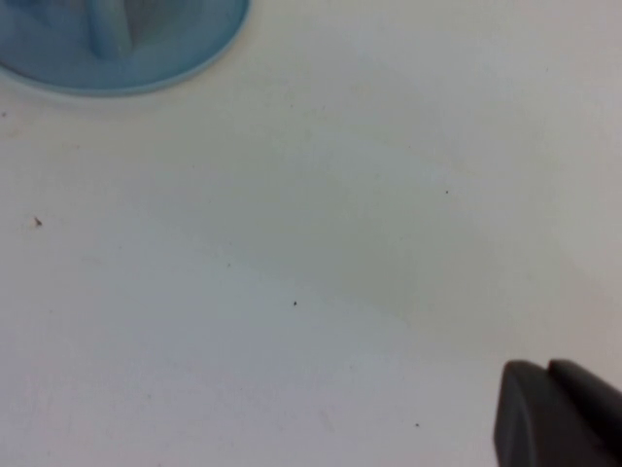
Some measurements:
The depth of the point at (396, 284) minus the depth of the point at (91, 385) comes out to 4.8 cm.
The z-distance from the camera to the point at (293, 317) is 30.5 cm.
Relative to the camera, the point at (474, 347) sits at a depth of 31.2 cm.
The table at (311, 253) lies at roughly 32.4 cm from the camera.
